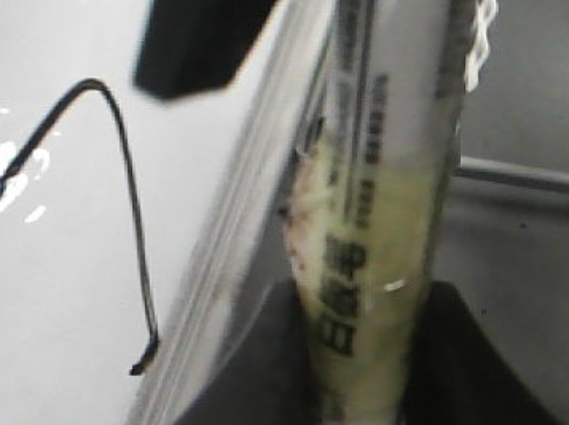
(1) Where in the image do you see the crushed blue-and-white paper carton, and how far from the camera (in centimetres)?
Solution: crushed blue-and-white paper carton not visible
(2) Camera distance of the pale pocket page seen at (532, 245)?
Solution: no pale pocket page in view
(3) Give a pixel on a grey marker, and its distance along the optical axis in centimetres.
Solution: (400, 86), 7.2 cm
